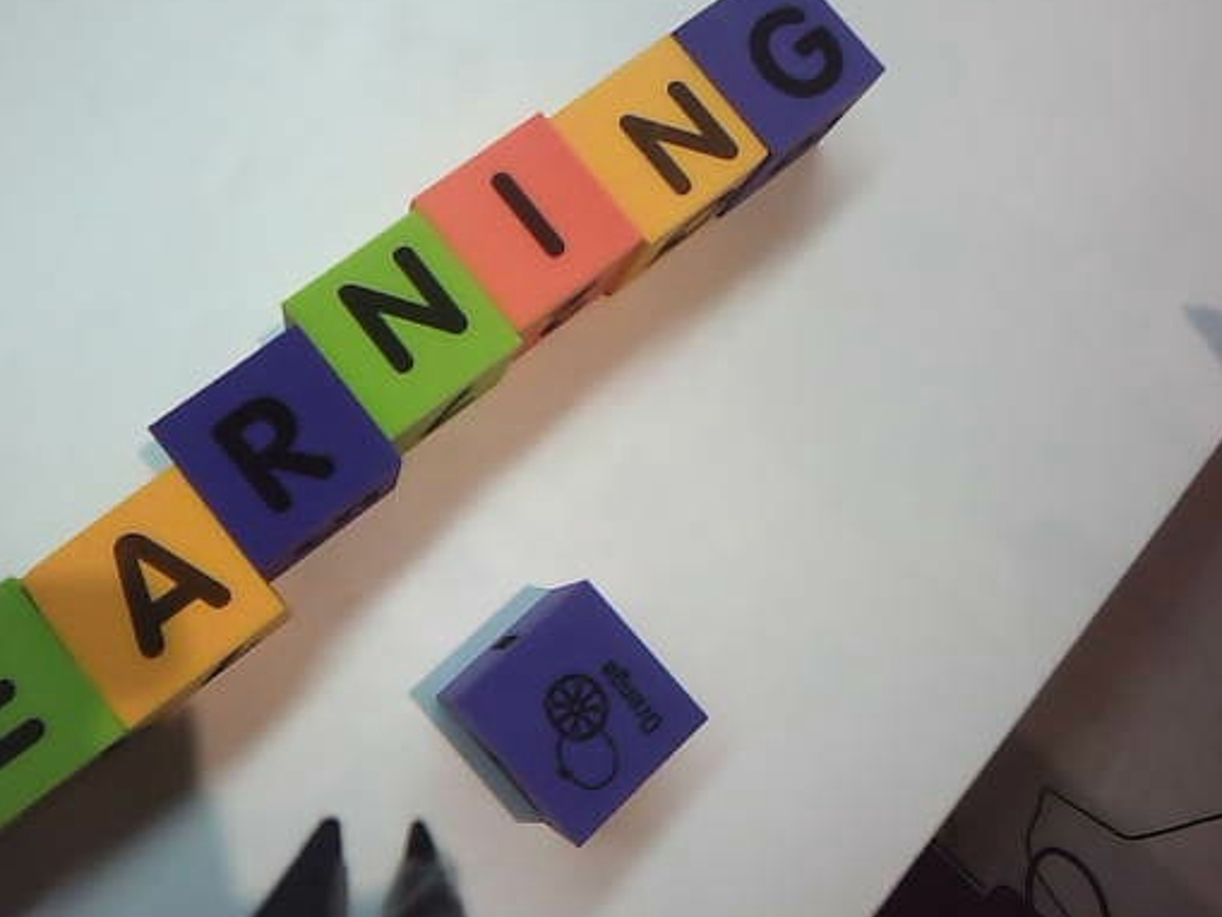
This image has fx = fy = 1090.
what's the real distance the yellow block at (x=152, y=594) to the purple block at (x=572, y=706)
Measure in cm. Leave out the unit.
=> 11.7
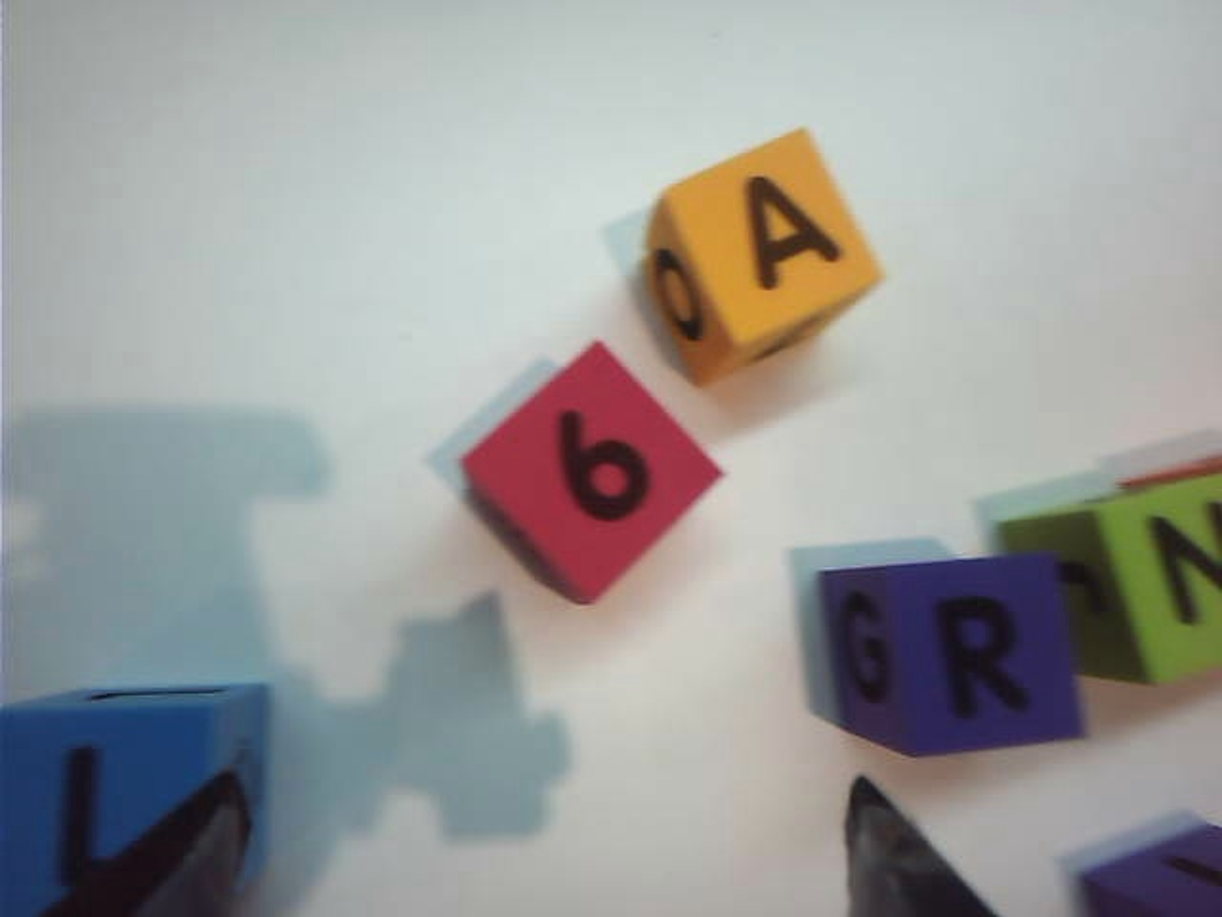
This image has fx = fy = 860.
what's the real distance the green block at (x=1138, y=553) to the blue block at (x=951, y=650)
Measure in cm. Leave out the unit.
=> 6.4
